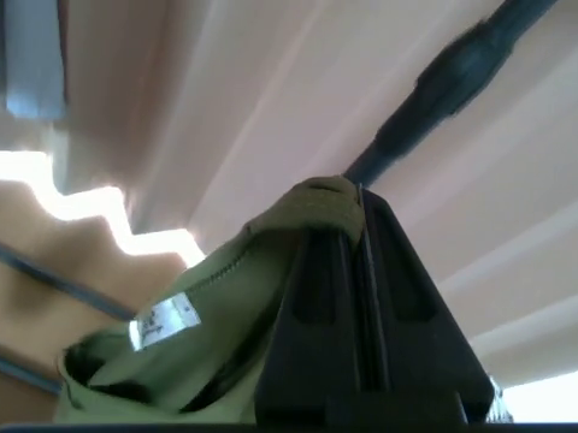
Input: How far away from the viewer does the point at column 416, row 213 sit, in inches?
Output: It's roughly 23.8 in from the lens.
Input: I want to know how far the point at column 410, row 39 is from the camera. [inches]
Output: I'd say 16.1 in.
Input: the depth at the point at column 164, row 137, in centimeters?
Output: It's about 60.5 cm away.
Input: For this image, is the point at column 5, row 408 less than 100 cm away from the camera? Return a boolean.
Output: True
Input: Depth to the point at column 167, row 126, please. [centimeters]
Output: 58.6 cm from the camera.
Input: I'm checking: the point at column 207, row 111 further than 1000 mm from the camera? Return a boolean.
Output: False
